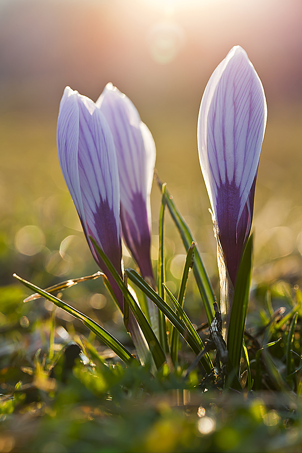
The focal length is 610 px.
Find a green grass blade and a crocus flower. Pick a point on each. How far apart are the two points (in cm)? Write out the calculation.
Green grass blade: pixel (161, 272), depth ≈ 21.5 cm
Crocus flower: pixel (231, 157), depth ≈ 18.5 cm
Offset across the image ≈ 4.3 cm
Depth offset = 21.5 - 18.5 = 3.0 cm
Total distance = √(offset across the image² + depth offset²) = √(4.3² + 3.0²) = 5.2 cm
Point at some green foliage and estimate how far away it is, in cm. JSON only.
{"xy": [239, 308], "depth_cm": 18.0}
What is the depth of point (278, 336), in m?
0.223
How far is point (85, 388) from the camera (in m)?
0.156
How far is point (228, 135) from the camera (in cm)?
18.4
